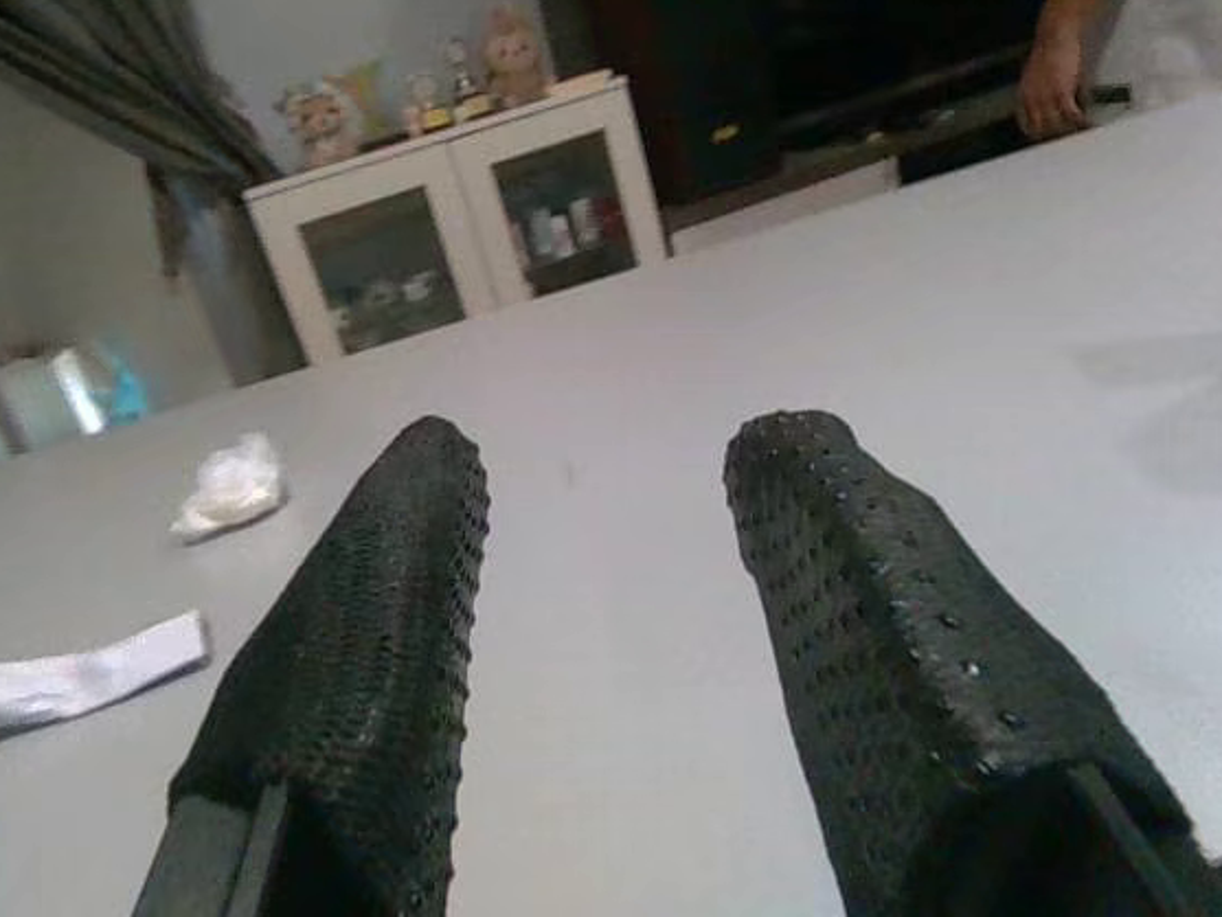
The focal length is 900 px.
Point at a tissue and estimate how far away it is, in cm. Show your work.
Location: (229, 488)
Edge pixels: (174, 519), (280, 462)
Apparent span = sqrt((280 - 174)^2 + (519 - 462)^2) = 120 px
True span: about 6.5 cm
Distance = focal length * true span / apparent span = 900 * 6.5 / 120 = 48.8 cm
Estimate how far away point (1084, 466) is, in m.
0.325
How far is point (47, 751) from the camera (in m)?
0.336
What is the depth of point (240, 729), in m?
0.060
